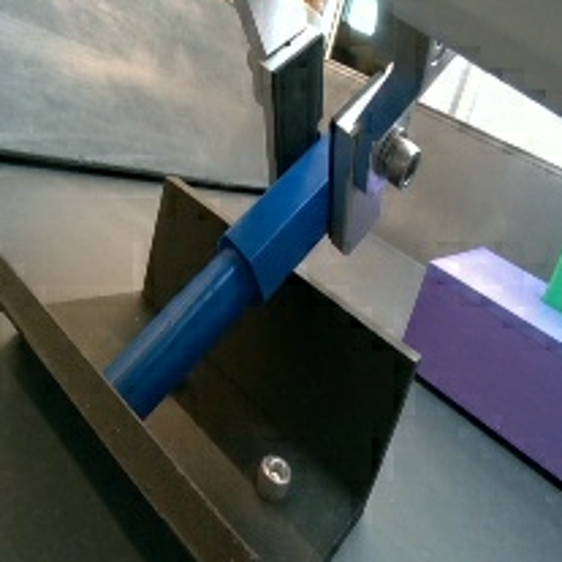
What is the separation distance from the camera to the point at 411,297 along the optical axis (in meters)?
0.399

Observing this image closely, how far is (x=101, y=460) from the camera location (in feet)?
0.404

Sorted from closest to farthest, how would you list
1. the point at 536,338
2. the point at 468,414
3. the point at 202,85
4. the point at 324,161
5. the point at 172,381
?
the point at 172,381
the point at 324,161
the point at 536,338
the point at 468,414
the point at 202,85

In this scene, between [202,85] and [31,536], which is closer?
[31,536]

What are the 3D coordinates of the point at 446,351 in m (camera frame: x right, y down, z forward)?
(0.096, 0.031, 0.241)

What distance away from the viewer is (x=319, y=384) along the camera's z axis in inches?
5.77

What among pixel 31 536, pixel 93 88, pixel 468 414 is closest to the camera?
pixel 31 536

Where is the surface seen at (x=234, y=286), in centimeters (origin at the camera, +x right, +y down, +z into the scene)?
(-1.3, 0.1, 12.6)

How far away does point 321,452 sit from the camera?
14.7 cm

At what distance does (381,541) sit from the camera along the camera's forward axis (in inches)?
5.51

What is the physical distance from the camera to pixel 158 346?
117mm

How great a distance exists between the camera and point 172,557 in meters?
0.107

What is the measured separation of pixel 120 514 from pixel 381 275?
347 mm

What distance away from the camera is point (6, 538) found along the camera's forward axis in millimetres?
97

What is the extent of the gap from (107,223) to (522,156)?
0.459m

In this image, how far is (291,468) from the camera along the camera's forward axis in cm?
14.0

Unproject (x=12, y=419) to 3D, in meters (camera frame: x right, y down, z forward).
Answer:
(-0.076, 0.030, 0.123)

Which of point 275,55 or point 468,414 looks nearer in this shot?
point 275,55

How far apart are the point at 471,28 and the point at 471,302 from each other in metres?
0.187

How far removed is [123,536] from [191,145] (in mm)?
341

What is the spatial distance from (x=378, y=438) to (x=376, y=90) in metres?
0.081

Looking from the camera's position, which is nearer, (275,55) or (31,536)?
(31,536)

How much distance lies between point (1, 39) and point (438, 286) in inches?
12.00
